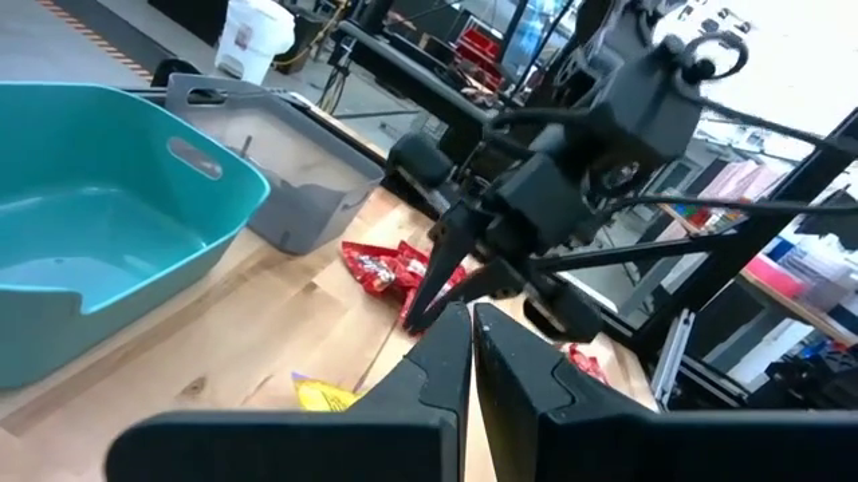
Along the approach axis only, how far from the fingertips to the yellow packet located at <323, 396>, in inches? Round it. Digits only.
5
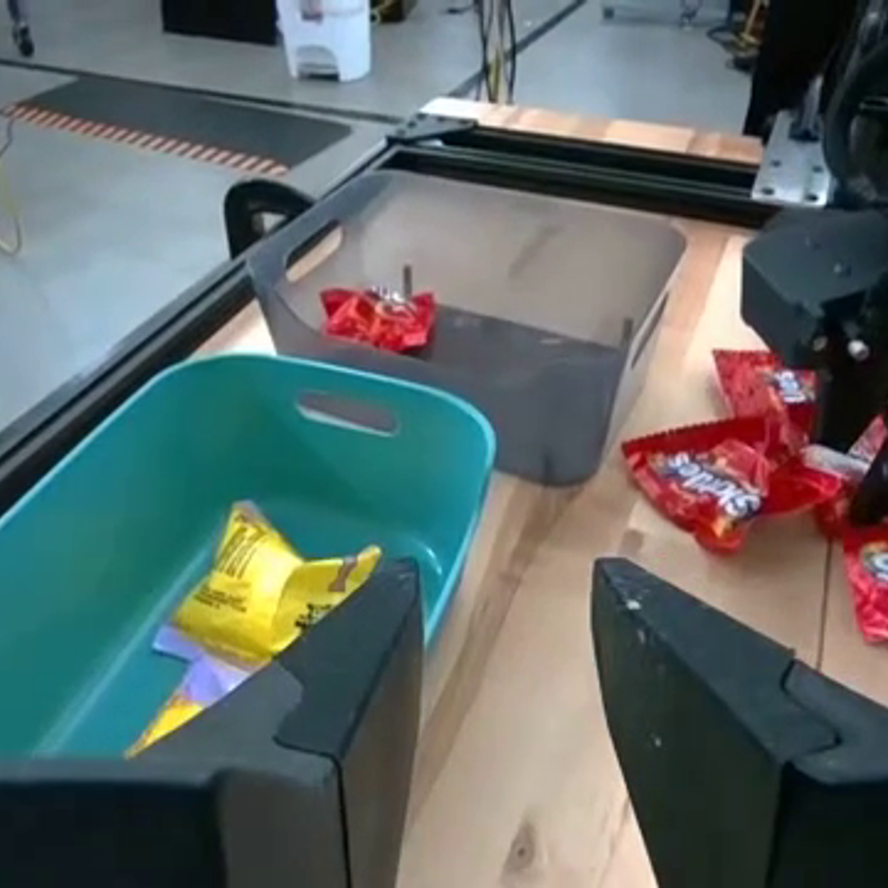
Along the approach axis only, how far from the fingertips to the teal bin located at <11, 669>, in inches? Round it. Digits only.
5
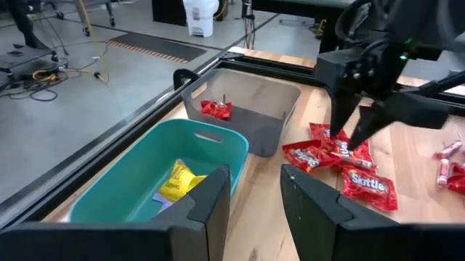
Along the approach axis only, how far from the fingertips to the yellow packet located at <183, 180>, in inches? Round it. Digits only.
7
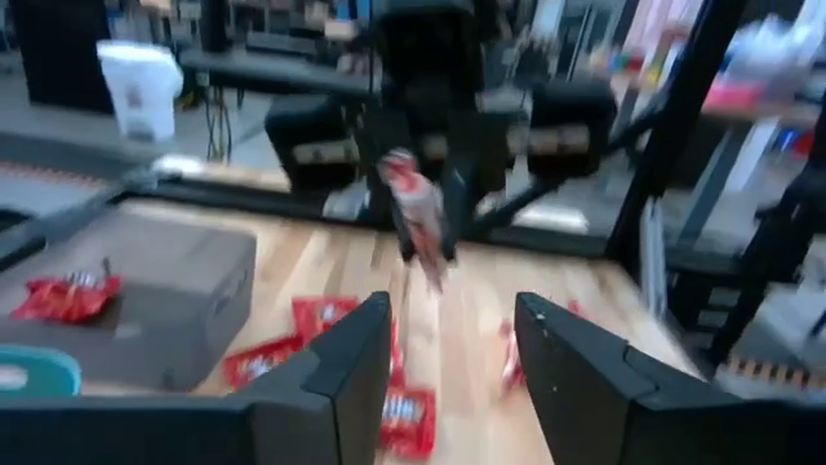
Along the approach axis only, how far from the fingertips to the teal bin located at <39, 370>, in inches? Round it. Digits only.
4
